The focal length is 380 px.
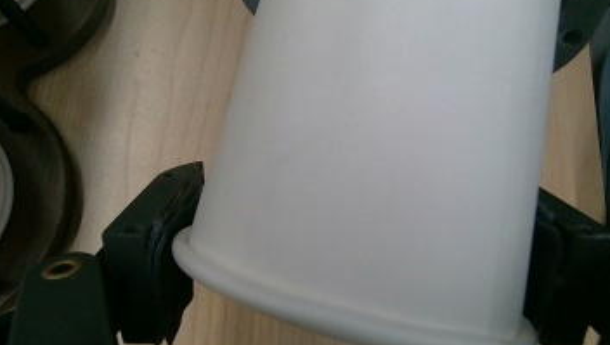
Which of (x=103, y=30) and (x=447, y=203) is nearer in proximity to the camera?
(x=447, y=203)

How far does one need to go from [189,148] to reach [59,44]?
2.75 inches

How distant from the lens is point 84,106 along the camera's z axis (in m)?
0.17

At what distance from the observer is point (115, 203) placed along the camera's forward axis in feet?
0.52

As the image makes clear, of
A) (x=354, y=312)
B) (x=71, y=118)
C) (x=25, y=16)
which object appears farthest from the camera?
(x=71, y=118)

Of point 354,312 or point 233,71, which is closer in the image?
point 354,312

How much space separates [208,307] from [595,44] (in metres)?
0.30

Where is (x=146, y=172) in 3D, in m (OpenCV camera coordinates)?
(-0.070, 0.000, 0.165)

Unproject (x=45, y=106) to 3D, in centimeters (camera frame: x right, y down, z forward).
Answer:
(-11.4, -2.9, 16.2)

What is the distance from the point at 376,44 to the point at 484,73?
1.7cm

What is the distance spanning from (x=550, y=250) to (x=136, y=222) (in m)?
0.07

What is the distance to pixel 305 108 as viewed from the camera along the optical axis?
5.7cm

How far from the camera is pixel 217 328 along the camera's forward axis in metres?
0.15

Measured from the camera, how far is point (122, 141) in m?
0.17

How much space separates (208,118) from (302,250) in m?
0.14

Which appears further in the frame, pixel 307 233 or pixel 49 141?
pixel 49 141

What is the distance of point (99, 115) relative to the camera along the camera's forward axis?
0.546 feet

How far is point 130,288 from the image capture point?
6.2 centimetres

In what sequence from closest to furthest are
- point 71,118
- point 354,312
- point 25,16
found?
point 354,312, point 25,16, point 71,118

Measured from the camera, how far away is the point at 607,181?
0.21 m

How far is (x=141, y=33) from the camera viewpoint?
0.18m

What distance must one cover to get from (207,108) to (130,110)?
34mm

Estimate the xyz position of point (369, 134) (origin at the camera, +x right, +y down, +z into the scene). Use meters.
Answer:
(0.009, -0.005, 0.054)
